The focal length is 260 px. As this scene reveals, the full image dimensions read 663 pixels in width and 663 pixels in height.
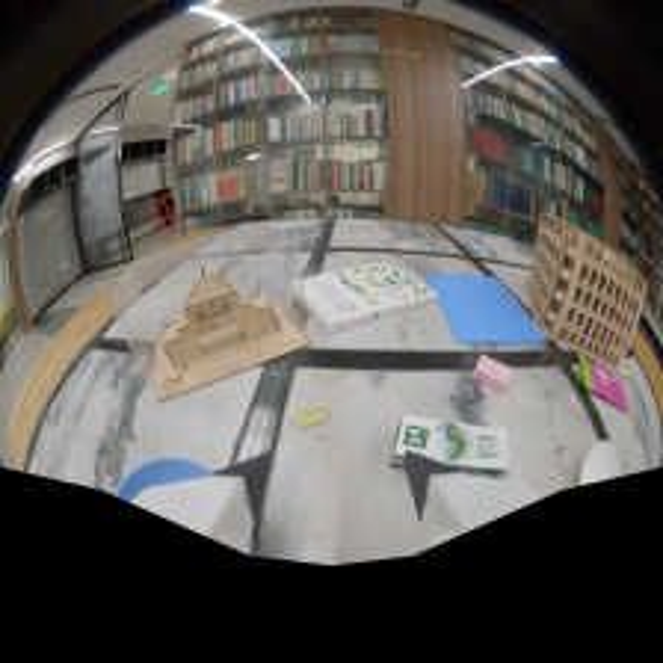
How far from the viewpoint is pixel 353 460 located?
0.272 meters

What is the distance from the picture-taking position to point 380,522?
0.677 ft

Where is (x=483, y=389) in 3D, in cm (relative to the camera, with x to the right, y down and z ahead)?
(23.8, 8.8, 34.8)

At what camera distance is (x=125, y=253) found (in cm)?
278.3

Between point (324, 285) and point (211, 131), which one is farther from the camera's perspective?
point (211, 131)

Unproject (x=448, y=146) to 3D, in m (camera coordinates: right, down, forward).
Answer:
(0.951, -1.526, 1.518)

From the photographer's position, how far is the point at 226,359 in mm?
387

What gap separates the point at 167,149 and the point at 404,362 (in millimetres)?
7063

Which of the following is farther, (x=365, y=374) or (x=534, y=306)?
(x=534, y=306)

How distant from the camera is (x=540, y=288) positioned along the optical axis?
0.517 metres

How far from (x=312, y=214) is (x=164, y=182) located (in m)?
5.341

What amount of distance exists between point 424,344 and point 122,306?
48.6 centimetres

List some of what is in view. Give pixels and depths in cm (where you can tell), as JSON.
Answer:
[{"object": "wooden rack", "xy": [590, 294]}, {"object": "marbled grey tabletop", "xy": [341, 466], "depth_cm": 26.6}, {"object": "yellow clip", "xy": [312, 418], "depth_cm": 31.6}, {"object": "blue bowl", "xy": [152, 478], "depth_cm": 17.7}, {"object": "blue folder", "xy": [486, 312], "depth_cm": 51.5}, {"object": "pink eraser", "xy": [492, 374], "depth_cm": 34.5}]

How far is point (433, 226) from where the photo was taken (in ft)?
4.227

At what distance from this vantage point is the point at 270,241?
15.46 inches

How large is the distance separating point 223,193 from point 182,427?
7.444ft

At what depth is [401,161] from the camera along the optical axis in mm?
1673

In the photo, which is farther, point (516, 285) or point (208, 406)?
point (516, 285)
